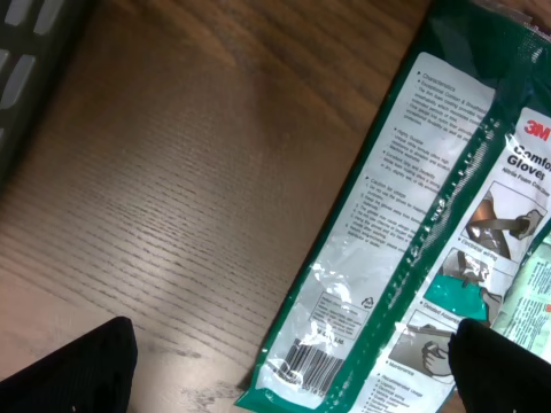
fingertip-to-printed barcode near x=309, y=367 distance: 173 millimeters
